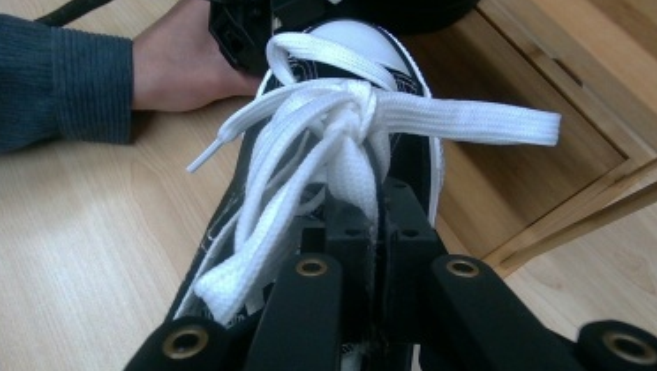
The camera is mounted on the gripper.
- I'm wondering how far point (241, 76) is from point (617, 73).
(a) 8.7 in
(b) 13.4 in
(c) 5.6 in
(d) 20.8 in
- a
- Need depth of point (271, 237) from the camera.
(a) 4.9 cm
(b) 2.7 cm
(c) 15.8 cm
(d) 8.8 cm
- d
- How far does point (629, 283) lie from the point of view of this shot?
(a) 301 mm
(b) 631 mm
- a
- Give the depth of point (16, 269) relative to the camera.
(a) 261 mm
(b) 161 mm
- a
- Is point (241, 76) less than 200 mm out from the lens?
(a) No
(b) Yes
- a
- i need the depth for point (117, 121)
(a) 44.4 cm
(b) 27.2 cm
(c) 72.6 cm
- b
